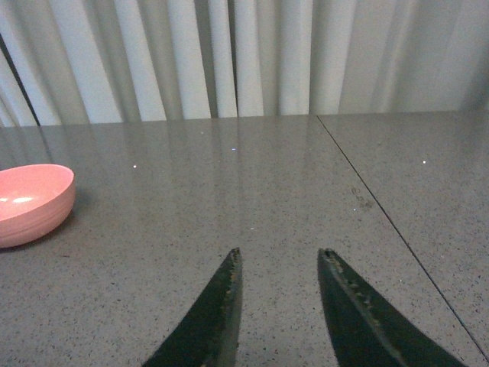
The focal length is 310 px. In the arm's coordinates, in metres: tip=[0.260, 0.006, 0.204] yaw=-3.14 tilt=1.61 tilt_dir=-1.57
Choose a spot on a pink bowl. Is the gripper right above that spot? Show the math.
Pink bowl: pixel (36, 191)
Going straight down, the gripper lands: below the picture
Error right in the picture ~ -0.300 m
Error up in the picture ~ 0.280 m
Picture right, in the arm's axes = (cos(yaw), sin(yaw)) = (cos(-3.14), sin(-3.14)) = (-1.000, -0.002)
Picture up, in the arm's axes = (-sin(yaw), cos(yaw)) = (0.002, -1.000)
Move = error right * picture right + error up * picture up = -0.300 * (-1.000, -0.002) + 0.280 * (0.002, -1.000) = (0.301, -0.279) m
New position = tip + move = (0.260, 0.006) + (0.301, -0.279) = (0.561, -0.273) m
Length of the move = sqrt(0.301**2 + (-0.279)**2) = 0.410 m
Lined up (within 0.02 m)? 0.410 >= 0.02, so no
